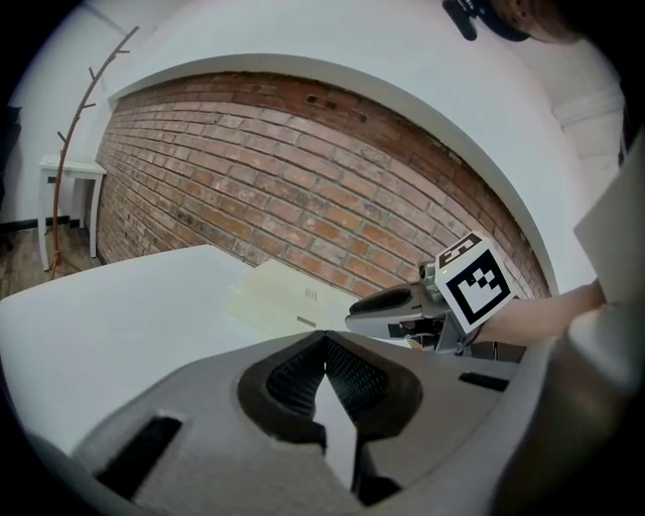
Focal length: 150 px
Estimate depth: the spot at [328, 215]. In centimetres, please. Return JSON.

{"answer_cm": 46.7}

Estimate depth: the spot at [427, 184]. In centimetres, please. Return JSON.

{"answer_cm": 43.4}

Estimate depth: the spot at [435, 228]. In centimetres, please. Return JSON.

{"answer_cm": 45.7}

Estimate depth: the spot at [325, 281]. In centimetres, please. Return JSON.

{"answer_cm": 50.4}

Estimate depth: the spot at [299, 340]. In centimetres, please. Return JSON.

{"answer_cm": 9.0}

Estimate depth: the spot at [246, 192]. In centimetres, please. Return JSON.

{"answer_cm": 46.3}

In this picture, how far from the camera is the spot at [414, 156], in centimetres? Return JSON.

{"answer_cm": 42.0}

